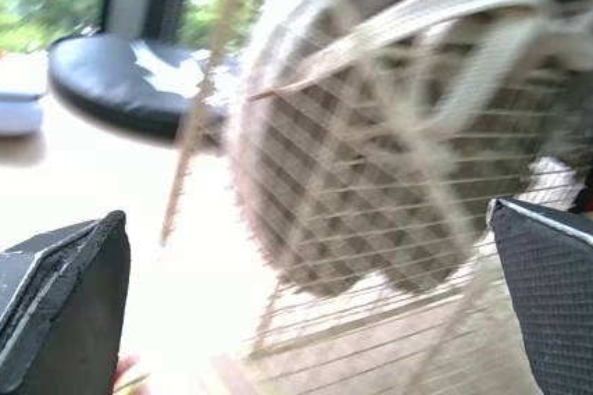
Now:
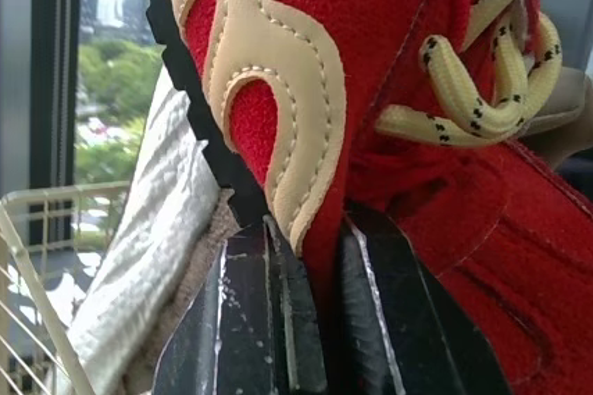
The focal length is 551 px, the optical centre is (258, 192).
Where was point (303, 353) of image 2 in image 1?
on the gripper
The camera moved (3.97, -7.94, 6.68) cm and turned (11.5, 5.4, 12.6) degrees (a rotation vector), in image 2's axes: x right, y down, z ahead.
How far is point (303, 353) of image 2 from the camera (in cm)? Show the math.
Same point in image 1: it moves with the camera, so can't triangulate
Estimated depth ≈ 6.3 cm
